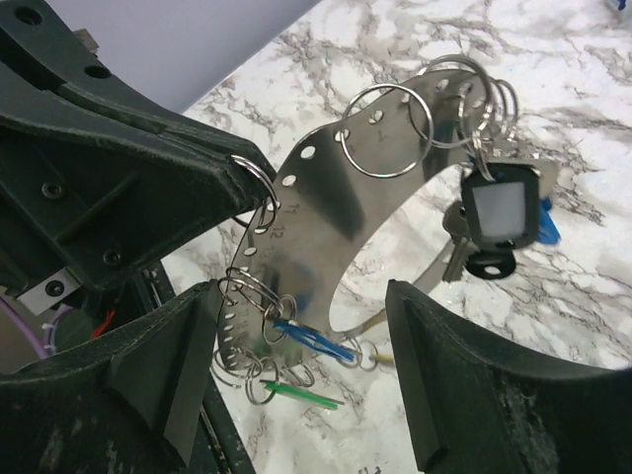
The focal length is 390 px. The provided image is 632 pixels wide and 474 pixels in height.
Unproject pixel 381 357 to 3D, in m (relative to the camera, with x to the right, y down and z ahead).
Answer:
(0.057, 0.107, 0.351)

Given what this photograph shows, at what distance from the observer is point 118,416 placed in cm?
7.4

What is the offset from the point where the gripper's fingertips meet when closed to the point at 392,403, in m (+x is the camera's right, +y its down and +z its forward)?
(0.069, 0.121, 0.182)

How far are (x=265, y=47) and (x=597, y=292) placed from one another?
23.07 inches

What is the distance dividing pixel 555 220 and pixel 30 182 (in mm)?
383

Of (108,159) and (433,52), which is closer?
(108,159)

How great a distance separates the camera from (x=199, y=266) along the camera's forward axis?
48.0cm

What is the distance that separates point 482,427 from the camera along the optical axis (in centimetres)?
6.6

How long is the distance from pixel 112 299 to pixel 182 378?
0.442m

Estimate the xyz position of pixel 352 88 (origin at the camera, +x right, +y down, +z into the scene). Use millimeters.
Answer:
(45, -205, 522)

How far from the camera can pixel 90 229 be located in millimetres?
135

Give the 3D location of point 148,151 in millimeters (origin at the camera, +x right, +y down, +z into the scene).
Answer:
(-45, -23, 102)

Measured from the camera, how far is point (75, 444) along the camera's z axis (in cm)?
6.2

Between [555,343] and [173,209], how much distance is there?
31.6 cm

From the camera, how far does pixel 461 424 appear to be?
7.5 cm

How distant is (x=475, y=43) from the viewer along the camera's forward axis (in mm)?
478

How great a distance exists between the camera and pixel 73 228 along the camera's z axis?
0.128 metres

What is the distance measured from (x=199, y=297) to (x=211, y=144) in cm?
4.9

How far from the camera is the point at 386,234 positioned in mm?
405

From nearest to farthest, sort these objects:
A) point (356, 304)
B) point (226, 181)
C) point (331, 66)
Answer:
1. point (226, 181)
2. point (356, 304)
3. point (331, 66)

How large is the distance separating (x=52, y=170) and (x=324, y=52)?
52.3 centimetres

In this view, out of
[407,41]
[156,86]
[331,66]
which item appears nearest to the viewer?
[407,41]

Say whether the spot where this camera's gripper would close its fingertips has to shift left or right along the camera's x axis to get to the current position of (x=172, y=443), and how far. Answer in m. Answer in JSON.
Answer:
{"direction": "left", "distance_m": 0.032}

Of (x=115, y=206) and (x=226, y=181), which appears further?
(x=115, y=206)

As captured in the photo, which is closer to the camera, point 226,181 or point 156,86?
point 226,181

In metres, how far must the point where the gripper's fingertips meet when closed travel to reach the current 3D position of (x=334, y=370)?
0.237

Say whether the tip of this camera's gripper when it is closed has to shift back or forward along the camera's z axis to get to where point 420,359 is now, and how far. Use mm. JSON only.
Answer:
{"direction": "back", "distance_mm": 43}
